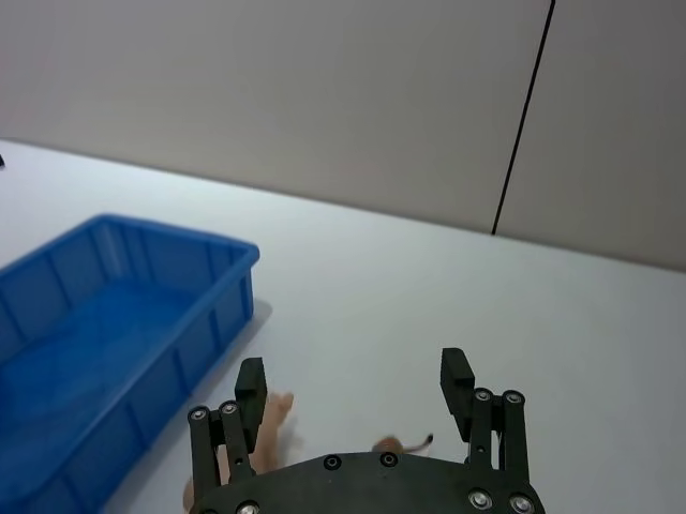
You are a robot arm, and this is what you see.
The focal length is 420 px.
(1) Give the depth of the spot at pixel <393, 86> relative to the camera.
Solution: roughly 51.1 cm
(2) Estimate depth: the spot at pixel <93, 302>.
Solution: roughly 40.7 cm
(3) camera to the spot at pixel <467, 159> distance pls
Solution: roughly 52.4 cm
(4) Distance of the spot at pixel <464, 150> from the lens?
Solution: roughly 52.1 cm
(5) How far is the spot at pixel <393, 86> located from the spot at pixel <364, 129>?
Solution: roughly 6.6 cm
(6) What depth does the camera see the spot at pixel <364, 129> at?
Solution: roughly 55.1 cm
(7) closest to cam between the spot at pixel <399, 368> and the spot at pixel <331, 150>?
Solution: the spot at pixel <399, 368>
